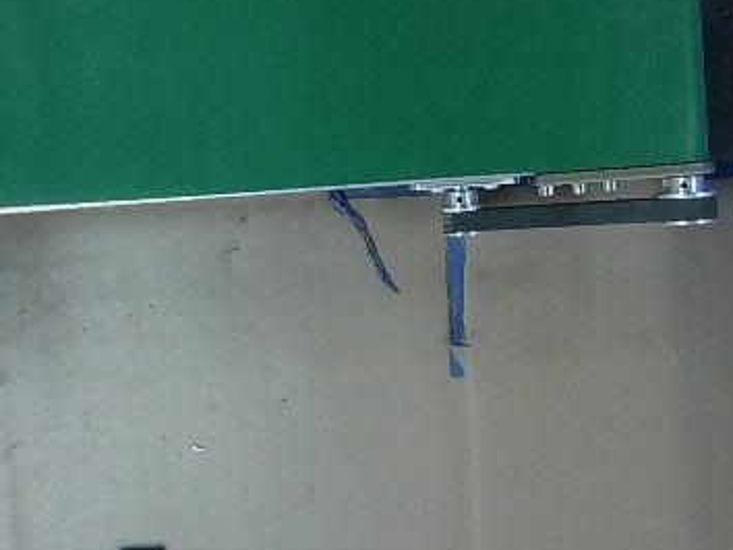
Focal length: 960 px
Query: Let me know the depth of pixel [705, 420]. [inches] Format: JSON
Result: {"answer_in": 19.8}
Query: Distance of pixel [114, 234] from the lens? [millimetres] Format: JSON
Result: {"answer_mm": 510}
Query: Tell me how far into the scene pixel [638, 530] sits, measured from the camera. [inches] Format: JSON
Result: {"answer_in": 20.2}
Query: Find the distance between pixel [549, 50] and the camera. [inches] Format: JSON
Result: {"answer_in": 16.4}
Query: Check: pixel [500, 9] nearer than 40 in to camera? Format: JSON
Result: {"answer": true}
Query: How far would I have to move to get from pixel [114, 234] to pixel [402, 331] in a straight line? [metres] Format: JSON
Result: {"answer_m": 0.160}
